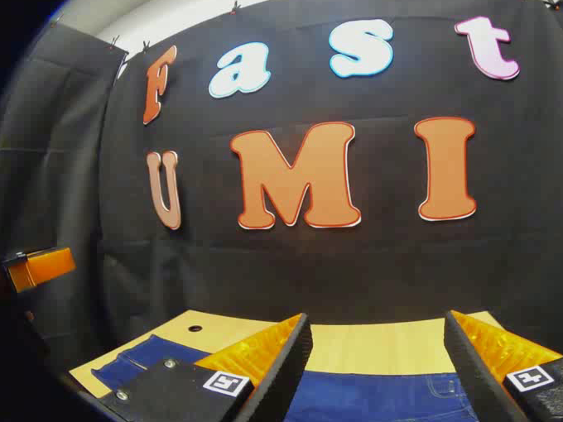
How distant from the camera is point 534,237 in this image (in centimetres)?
47.1

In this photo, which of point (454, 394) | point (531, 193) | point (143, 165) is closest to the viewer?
point (454, 394)

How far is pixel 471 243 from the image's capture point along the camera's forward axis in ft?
1.809

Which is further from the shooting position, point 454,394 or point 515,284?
point 515,284

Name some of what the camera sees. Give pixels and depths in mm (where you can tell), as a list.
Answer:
- table [377,347]: 566 mm
- jeans [377,414]

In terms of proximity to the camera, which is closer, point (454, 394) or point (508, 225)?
point (454, 394)

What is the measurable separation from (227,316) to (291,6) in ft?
4.206

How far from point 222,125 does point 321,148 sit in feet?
1.129

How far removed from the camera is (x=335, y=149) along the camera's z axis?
2.037 feet

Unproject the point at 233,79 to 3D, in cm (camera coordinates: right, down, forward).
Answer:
(-19.4, -48.2, 78.0)

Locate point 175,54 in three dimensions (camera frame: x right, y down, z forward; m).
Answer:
(-0.506, -0.686, 0.848)

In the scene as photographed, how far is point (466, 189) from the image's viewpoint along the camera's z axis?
0.529 meters

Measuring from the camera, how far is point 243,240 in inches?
30.49

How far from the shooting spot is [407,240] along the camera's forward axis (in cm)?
60.7

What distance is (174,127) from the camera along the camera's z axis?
84.2 centimetres

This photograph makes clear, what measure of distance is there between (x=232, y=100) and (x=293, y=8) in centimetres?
46.0

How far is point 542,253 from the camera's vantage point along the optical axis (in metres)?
0.457

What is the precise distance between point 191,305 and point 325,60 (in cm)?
106.0
